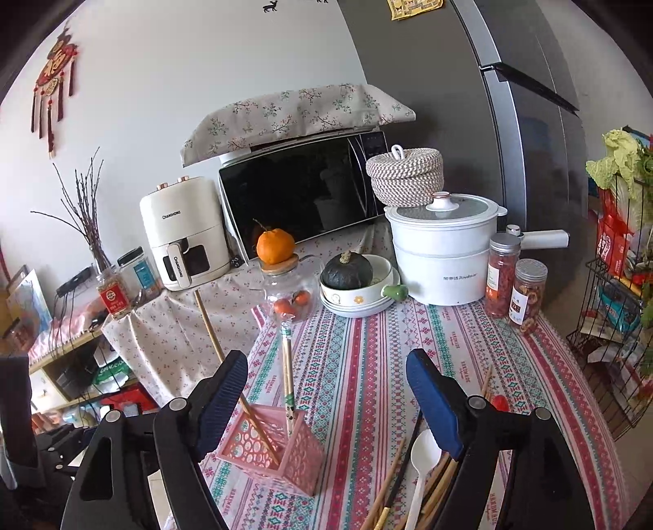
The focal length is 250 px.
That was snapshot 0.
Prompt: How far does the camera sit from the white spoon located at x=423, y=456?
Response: ~0.223 m

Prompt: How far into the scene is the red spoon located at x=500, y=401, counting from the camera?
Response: ~0.248 m

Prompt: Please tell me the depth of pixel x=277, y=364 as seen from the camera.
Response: ~0.432 m

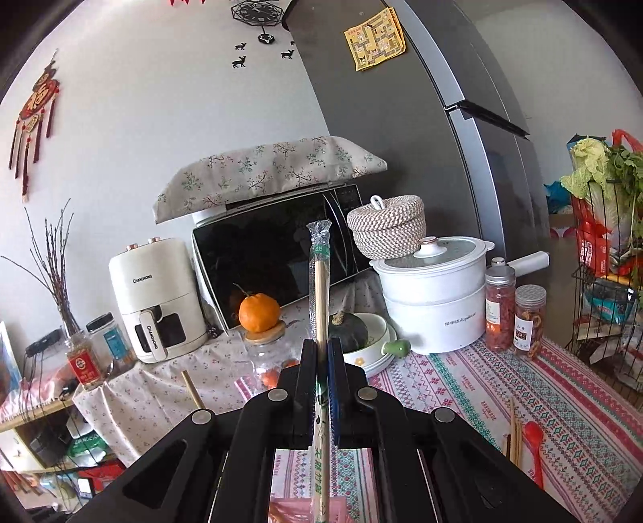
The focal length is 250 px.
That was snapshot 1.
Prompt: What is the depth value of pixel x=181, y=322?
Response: ~0.521 m

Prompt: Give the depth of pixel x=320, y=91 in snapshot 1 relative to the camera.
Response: ~0.815 m

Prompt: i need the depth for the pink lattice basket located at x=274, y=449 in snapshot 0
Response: ~0.265 m

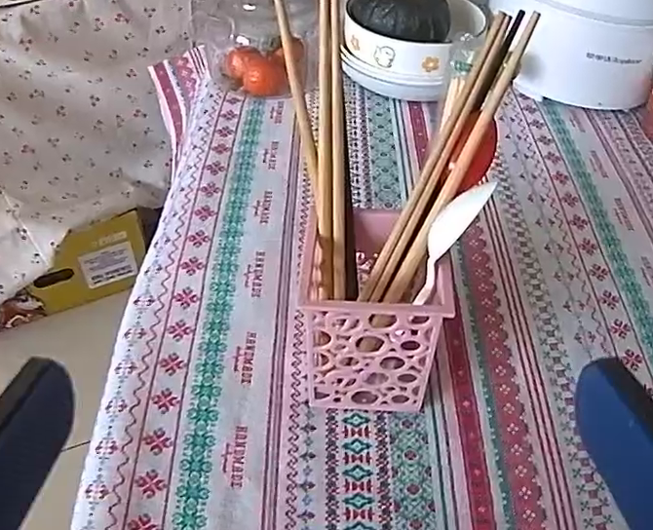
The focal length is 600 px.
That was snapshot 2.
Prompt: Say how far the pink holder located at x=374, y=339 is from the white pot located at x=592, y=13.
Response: ~0.402 m

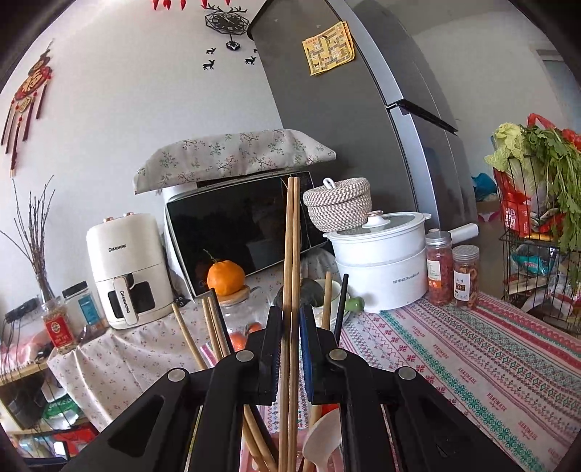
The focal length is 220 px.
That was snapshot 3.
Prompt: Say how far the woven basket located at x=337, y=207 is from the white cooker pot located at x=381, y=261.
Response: ~0.155 m

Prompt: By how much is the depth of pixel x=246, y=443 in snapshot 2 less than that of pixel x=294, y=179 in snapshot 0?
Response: 0.226 m

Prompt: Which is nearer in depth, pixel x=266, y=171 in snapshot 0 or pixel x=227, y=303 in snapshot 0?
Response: Pixel x=266, y=171 in snapshot 0

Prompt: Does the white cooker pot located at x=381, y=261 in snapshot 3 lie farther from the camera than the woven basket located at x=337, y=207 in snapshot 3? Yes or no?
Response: No

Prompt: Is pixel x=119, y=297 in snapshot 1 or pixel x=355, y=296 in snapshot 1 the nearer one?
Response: Pixel x=119, y=297 in snapshot 1

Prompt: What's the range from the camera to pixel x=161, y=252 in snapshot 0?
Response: ~0.563 m

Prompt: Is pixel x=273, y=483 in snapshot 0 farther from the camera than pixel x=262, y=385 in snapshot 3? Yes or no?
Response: Yes

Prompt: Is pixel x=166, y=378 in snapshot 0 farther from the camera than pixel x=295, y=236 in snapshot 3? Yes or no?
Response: Yes

